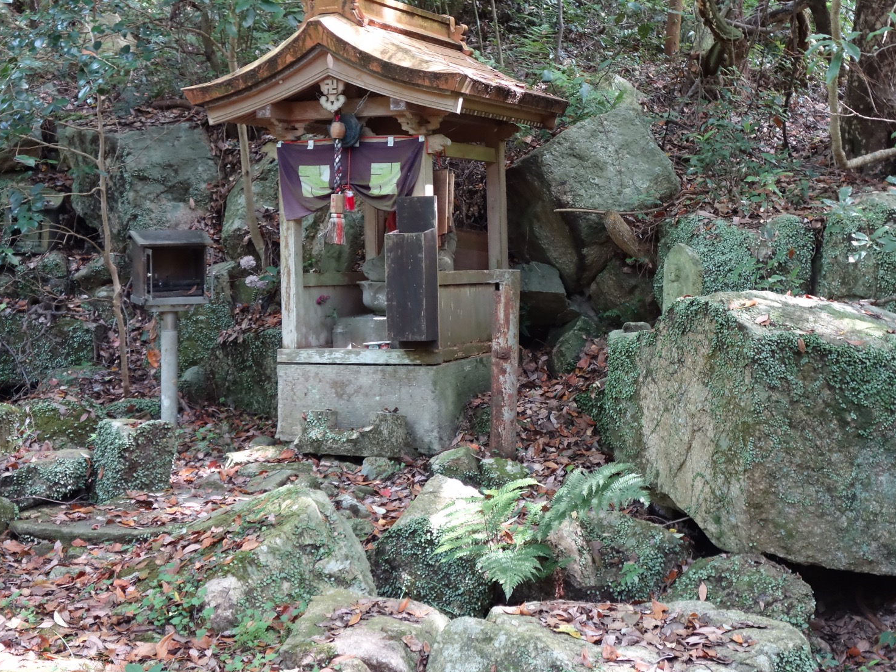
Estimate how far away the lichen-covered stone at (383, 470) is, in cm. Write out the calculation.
Edge pixels: (361, 468), (400, 469)
Physical size ≈ 30.3 cm
Apparent size = √((400 - 361)² + (469 - 468)²) = 39 px
Focal length ≈ 890 px
Depth = focal length × physical size / apparent size = 890 × 30.3 / 39 = 691.5 cm
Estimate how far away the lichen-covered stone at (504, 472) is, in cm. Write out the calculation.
Edge pixels: (480, 475), (528, 470)
Physical size ≈ 35.0 cm
Apparent size = √((528 - 480)² + (475 - 470)²) = 48 px
Depth = focal length × physical size / apparent size = 890 × 35.0 / 48 = 649.0 cm
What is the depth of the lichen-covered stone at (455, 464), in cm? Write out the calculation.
Edge pixels: (429, 462), (480, 479)
Physical size ≈ 39.2 cm
Apparent size = √((480 - 429)² + (479 - 462)²) = 54 px
Depth = focal length × physical size / apparent size = 890 × 39.2 / 54 = 646.1 cm
